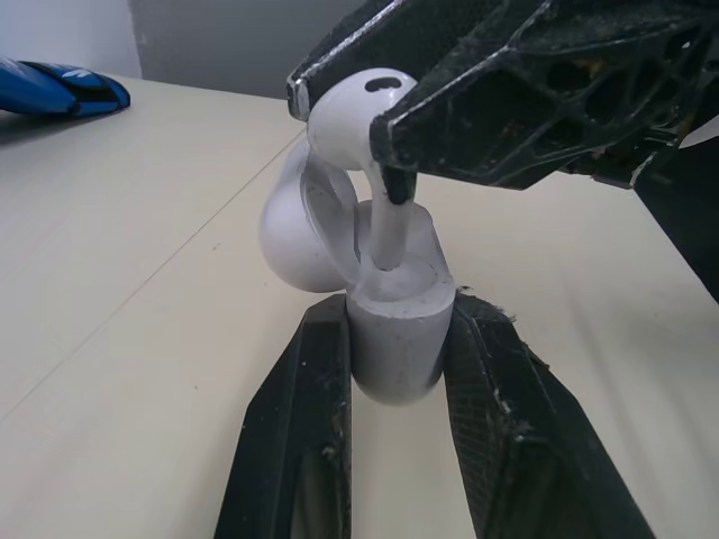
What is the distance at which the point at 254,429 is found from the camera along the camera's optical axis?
61mm

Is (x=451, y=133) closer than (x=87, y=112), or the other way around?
(x=451, y=133)

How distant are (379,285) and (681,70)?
57 mm

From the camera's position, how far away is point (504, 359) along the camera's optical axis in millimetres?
68

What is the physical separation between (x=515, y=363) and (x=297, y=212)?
0.042 meters

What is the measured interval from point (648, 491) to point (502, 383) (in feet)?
0.640

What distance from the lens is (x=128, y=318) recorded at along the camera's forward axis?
265 mm

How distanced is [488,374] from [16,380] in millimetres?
254

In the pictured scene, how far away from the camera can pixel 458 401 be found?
7.7cm

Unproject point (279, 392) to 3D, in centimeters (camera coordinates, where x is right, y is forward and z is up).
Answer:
(-1.2, 6.5, -1.8)

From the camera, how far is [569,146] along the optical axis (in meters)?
0.067

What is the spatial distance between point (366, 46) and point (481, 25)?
1.9cm

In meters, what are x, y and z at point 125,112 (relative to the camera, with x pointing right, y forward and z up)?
(-0.317, 0.590, 0.211)

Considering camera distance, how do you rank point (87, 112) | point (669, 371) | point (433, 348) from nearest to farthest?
point (433, 348)
point (669, 371)
point (87, 112)

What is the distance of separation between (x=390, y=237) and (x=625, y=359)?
0.260 metres

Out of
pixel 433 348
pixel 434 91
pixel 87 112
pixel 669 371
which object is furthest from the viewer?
pixel 87 112

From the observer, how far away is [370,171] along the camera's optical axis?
2.53 inches

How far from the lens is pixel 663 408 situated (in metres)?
0.240

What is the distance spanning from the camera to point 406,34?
7.1 centimetres

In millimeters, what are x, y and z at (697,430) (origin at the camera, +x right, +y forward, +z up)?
(176, 230, -84)

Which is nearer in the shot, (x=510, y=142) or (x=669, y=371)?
(x=510, y=142)

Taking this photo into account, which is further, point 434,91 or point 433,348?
point 433,348

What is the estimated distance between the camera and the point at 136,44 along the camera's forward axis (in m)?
0.789
